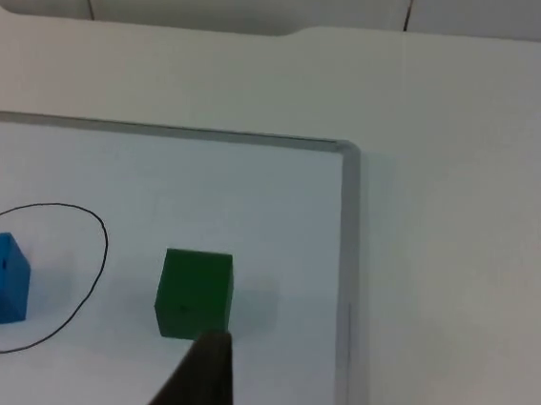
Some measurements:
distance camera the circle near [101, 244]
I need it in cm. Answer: About 49.2 cm
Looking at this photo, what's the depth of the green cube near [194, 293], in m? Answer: About 0.406 m
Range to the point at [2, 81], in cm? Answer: About 62.7 cm
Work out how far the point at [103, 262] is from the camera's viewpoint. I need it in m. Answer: About 0.480 m
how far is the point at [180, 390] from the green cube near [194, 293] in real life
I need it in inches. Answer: About 12.6 in
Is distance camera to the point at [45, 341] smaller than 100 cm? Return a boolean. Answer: True
